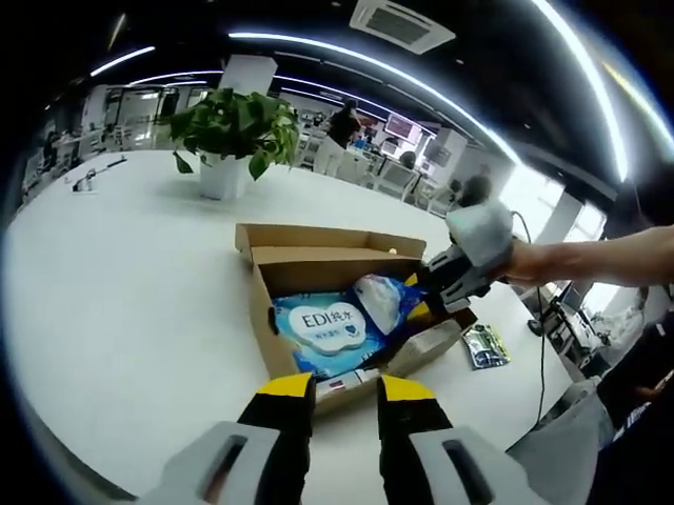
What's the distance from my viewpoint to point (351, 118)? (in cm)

218.7cm

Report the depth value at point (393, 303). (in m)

0.295m

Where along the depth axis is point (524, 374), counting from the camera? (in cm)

36.9cm

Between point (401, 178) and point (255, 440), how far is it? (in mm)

2896mm

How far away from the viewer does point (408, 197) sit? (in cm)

325.0cm

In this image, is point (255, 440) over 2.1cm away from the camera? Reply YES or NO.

YES

